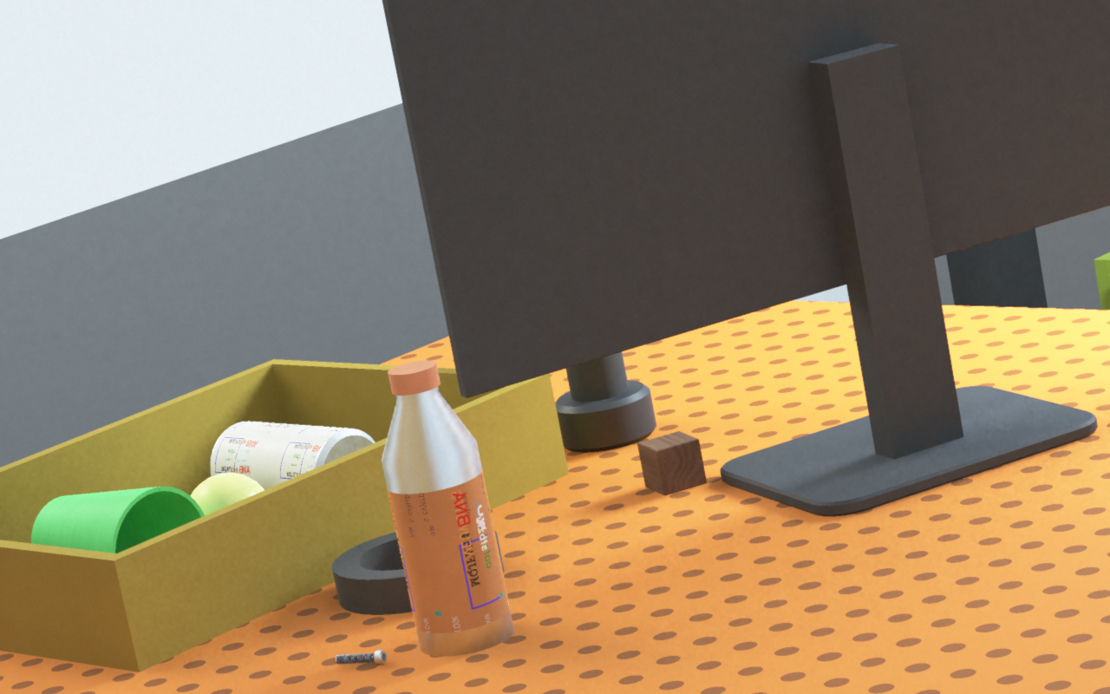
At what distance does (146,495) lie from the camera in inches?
91.63

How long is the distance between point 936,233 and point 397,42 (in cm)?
41.6

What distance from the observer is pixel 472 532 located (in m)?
2.10

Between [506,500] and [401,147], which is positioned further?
[401,147]

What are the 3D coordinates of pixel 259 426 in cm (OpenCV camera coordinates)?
(-21.2, 5.7, 248.1)

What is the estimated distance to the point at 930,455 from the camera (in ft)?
7.55

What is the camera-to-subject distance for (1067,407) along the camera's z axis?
2.35 meters

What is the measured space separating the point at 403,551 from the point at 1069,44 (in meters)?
0.61

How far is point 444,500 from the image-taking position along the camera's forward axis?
208.5 centimetres

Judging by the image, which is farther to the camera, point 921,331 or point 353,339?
point 353,339

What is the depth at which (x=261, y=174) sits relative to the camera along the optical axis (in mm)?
7755

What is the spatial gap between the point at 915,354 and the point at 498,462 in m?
0.31

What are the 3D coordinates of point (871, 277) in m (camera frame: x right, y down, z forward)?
(0.209, -0.046, 2.282)

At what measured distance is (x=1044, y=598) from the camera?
2.01 m

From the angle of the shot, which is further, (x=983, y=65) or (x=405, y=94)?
(x=983, y=65)

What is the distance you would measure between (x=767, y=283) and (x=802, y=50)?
154mm

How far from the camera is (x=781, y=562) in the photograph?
7.111 ft
